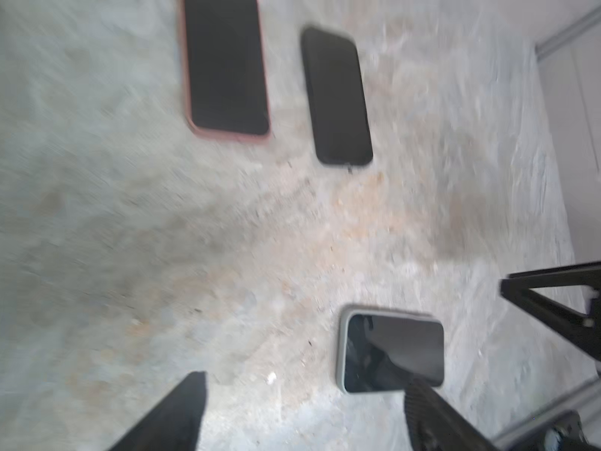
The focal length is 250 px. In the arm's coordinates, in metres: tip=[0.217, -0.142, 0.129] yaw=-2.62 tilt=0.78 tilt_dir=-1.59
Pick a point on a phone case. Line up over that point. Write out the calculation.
Phone case: at (341, 351)
Going straight down, the gripper lands at: (230, 335)
Error right in the image: about 0.105 m
Error up in the image: about -0.022 m
Image right, in the arm's axes = (cos(yaw), sin(yaw)) = (cos(-2.62), sin(-2.62)) = (-0.867, -0.498)
Image up, in the arm's axes = (-sin(yaw), cos(yaw)) = (0.498, -0.867)
Move = error right * image right + error up * image up = 0.105 * (-0.867, -0.498) + (-0.022) * (0.498, -0.867) = (-0.102, -0.033) m
Target = tip + move = (0.217, -0.142) + (-0.102, -0.033) = (0.115, -0.175) m
Length of the move = sqrt((-0.102)^2 + (-0.033)^2) = 0.107 m
Lined up before moving (within 0.02 m)? 0.107 >= 0.02, so no
